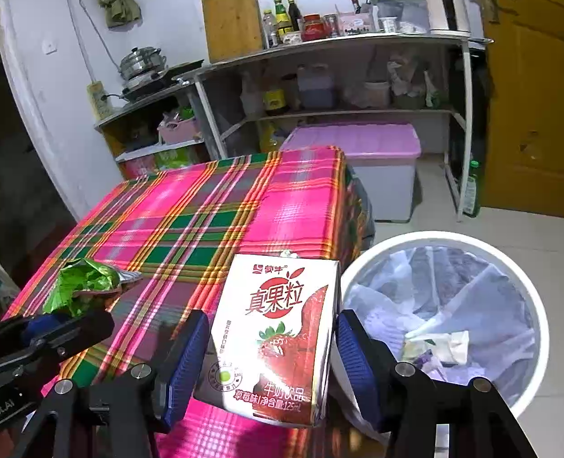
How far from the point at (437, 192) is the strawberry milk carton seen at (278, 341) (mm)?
1309
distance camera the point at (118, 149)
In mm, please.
1372
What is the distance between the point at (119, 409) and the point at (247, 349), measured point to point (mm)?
59
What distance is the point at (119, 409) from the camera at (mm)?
53
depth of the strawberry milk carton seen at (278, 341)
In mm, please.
104
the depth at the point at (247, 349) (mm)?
104
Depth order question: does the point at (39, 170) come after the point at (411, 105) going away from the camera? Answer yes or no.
Yes
